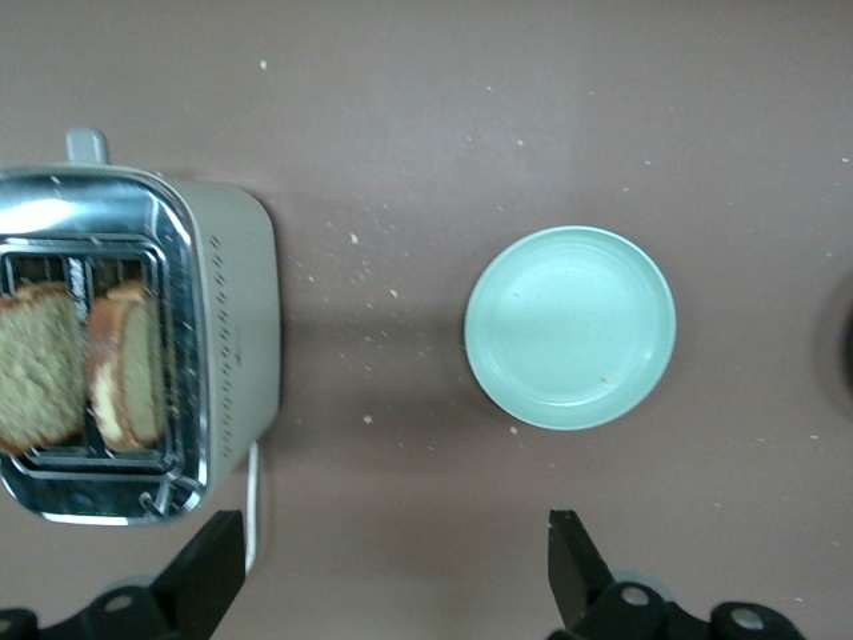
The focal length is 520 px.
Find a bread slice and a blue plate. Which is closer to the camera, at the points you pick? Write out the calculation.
Bread slice: at (43, 383), depth ≈ 33.8 cm
Blue plate: at (569, 319), depth ≈ 50.9 cm
Comparison: 33.8 < 50.9
Closer to the camera: bread slice
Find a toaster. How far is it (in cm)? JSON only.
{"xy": [87, 223], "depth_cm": 32.3}
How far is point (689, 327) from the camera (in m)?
0.514
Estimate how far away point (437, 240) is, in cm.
50.2
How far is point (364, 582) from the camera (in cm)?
57.6
